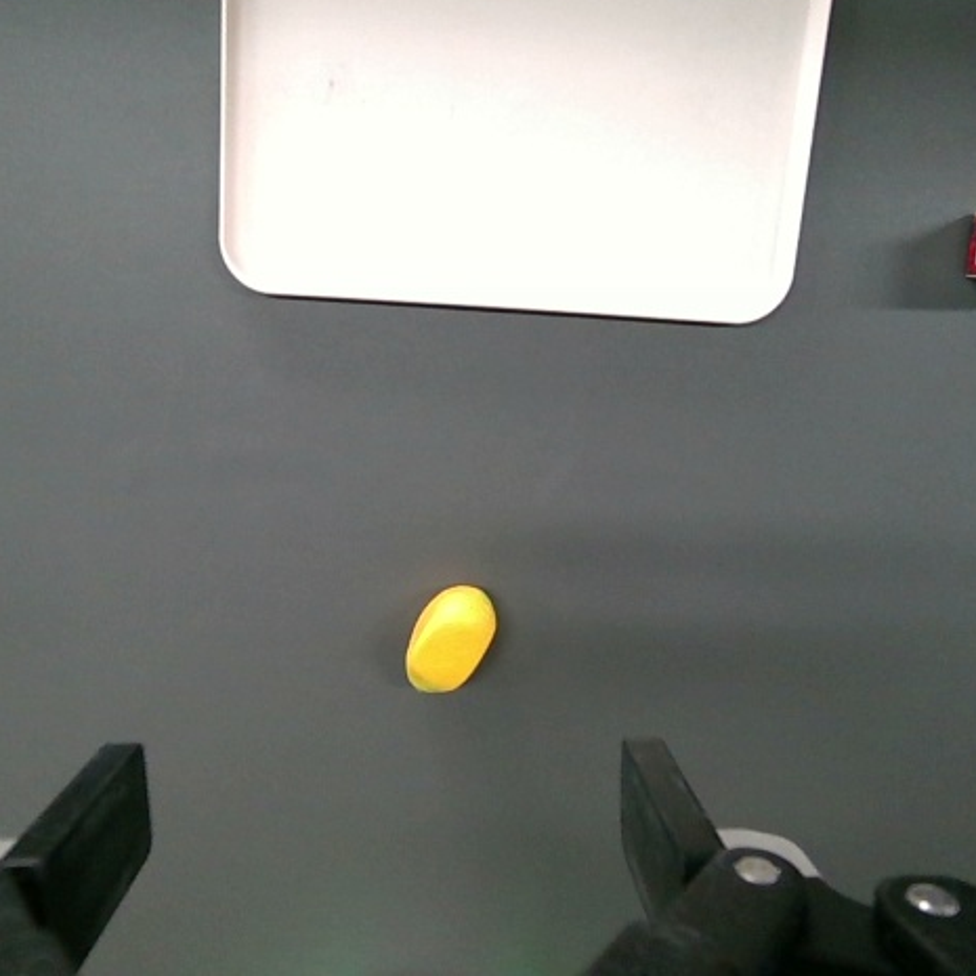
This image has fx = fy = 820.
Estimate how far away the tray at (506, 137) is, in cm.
52.8
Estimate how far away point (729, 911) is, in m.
0.10
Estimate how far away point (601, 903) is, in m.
0.64
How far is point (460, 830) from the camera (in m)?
0.63
